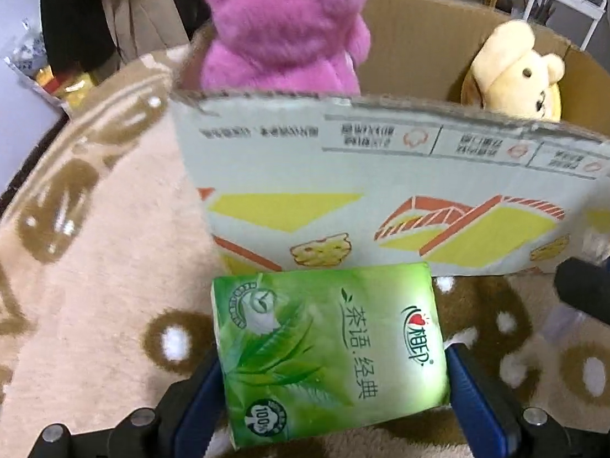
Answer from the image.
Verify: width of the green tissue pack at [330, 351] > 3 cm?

Yes.

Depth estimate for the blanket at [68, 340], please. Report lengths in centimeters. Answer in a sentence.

The blanket at [68, 340] has a depth from the camera of 15.4 cm.

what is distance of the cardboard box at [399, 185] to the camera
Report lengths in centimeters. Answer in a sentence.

The camera is separated from the cardboard box at [399, 185] by 11.9 cm.

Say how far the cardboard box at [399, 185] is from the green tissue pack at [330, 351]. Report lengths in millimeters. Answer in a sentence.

Between the cardboard box at [399, 185] and the green tissue pack at [330, 351], the distance is 62 mm.

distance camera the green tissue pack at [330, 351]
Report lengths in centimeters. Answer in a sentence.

Looking through the camera, the green tissue pack at [330, 351] is about 9.7 cm away.

